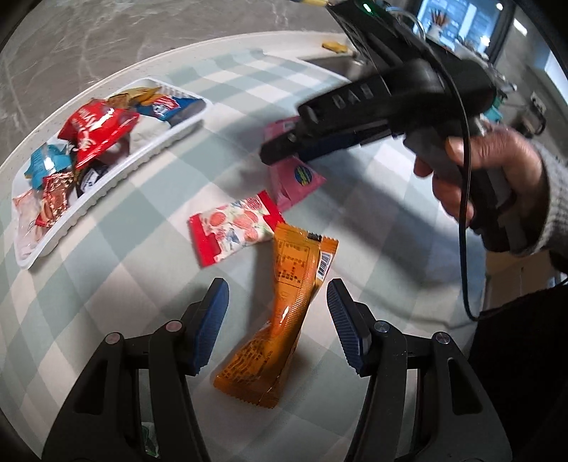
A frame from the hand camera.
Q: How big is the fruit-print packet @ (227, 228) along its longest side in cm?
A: Around 7.1 cm
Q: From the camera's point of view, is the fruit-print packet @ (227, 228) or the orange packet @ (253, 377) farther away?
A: The fruit-print packet
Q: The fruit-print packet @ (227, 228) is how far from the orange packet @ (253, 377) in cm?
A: Around 10.2 cm
